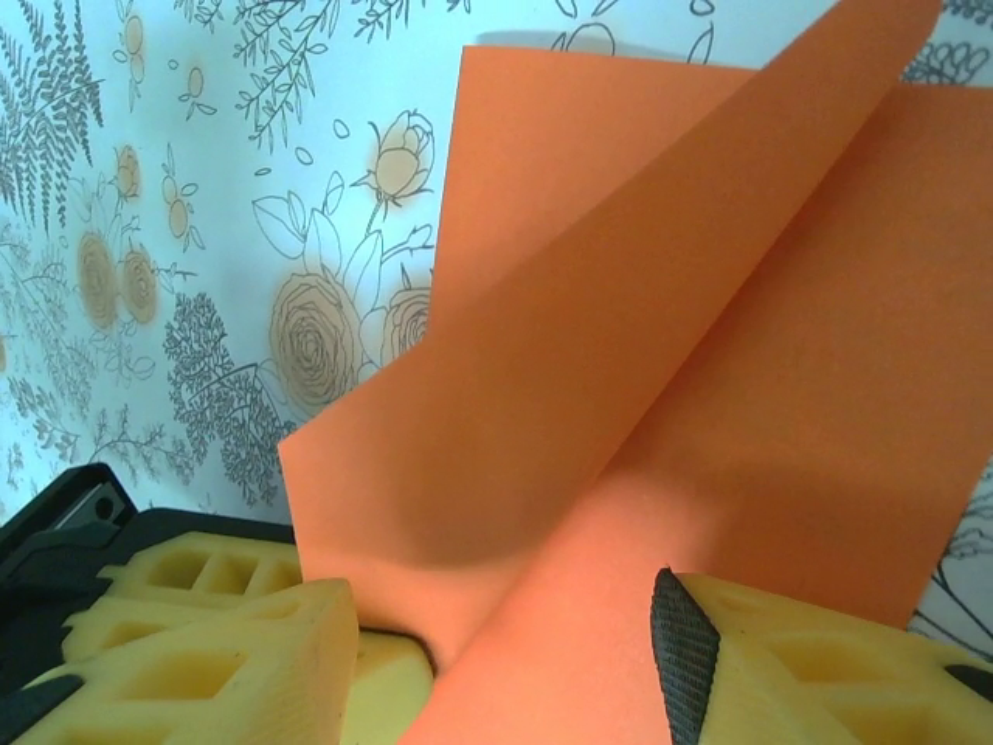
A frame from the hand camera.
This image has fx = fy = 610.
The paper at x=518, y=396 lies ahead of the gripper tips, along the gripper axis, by 6 mm.
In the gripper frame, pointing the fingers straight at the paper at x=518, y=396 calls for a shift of 1 mm to the right and 32 mm up.
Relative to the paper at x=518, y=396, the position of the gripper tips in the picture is lower.
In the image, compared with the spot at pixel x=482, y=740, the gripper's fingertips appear higher.
